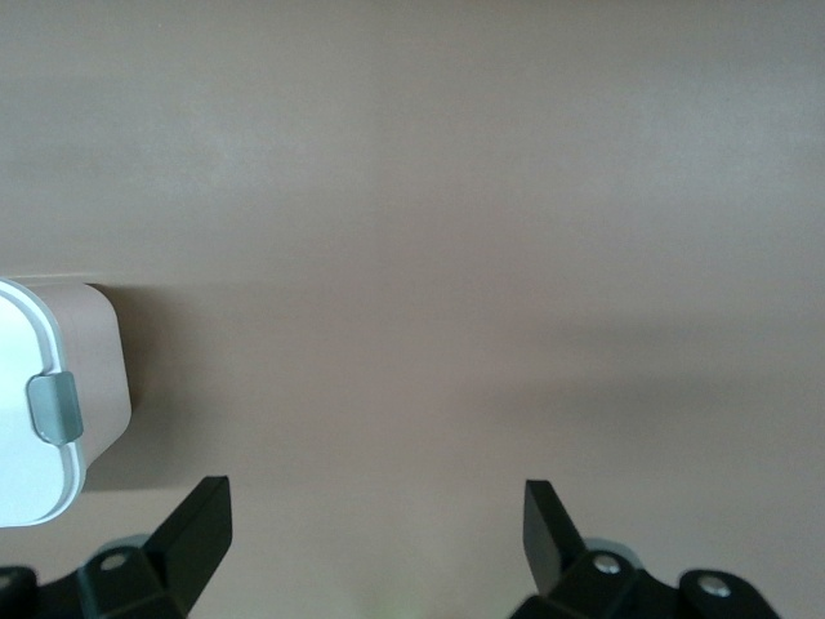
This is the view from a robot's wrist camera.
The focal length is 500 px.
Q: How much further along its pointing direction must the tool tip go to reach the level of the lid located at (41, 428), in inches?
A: Something like 10.9 in.
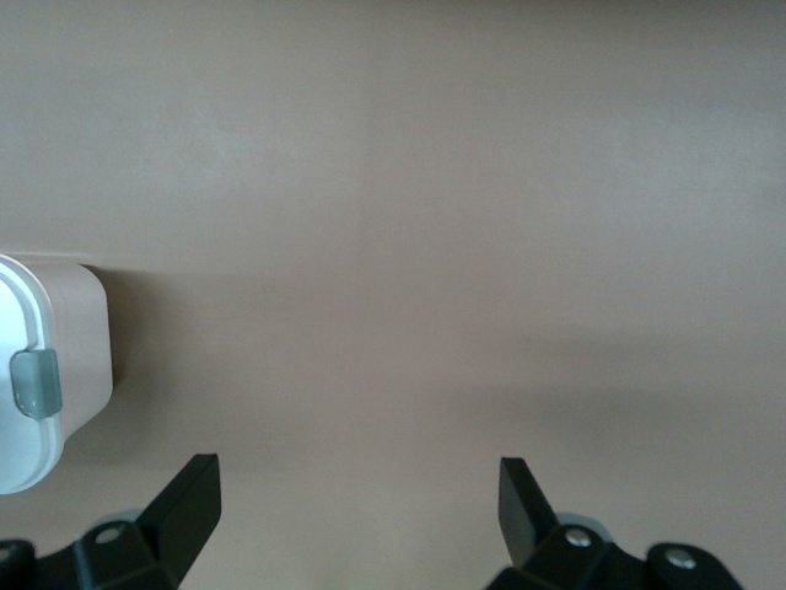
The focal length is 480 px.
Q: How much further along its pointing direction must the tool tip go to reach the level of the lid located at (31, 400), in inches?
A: Something like 10.8 in.
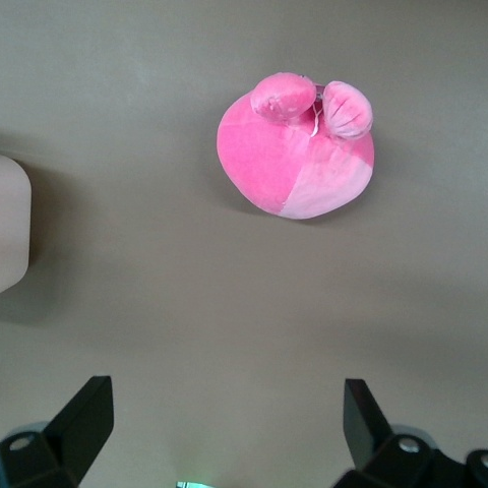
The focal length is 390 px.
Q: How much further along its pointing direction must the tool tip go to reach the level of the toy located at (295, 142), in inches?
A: Something like 9.6 in.
